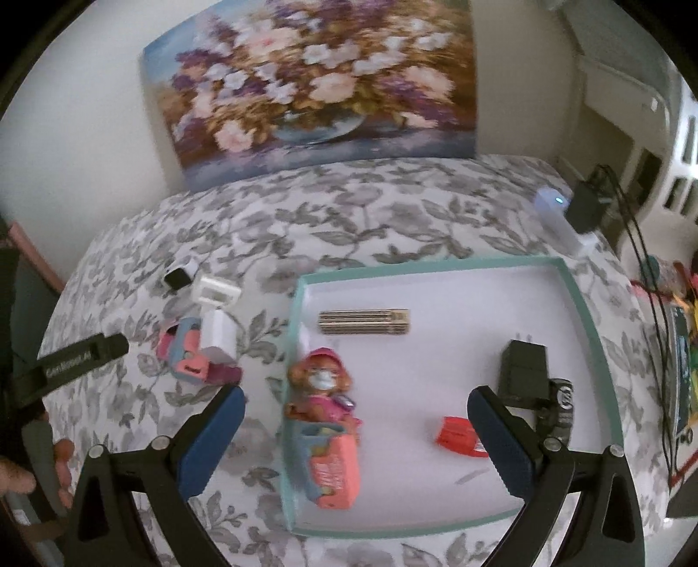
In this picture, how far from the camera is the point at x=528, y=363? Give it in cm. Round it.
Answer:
18 cm
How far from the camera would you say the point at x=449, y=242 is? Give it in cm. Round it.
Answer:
30 cm
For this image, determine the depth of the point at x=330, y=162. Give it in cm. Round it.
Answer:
44 cm
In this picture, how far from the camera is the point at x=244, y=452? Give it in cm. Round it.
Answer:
20 cm
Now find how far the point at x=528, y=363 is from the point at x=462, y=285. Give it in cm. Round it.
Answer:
11 cm
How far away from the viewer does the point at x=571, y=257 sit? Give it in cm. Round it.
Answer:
26 cm
